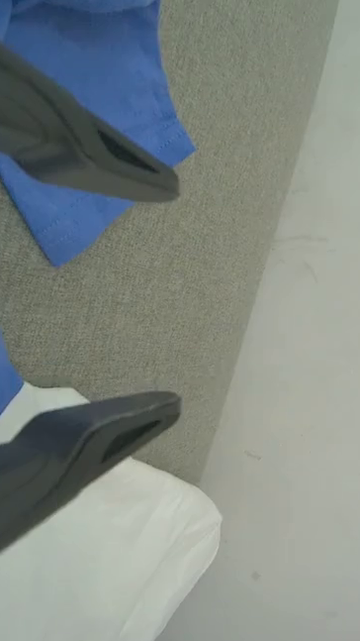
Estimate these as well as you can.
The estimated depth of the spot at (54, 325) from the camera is 24.3 cm.
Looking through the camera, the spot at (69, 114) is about 7.7 cm away.
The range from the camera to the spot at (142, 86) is 24.5 cm.
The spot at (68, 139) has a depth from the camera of 7.8 cm.
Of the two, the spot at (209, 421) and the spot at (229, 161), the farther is the spot at (209, 421).
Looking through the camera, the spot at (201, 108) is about 29.3 cm away.
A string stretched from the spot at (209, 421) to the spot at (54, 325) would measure 22.4 cm.
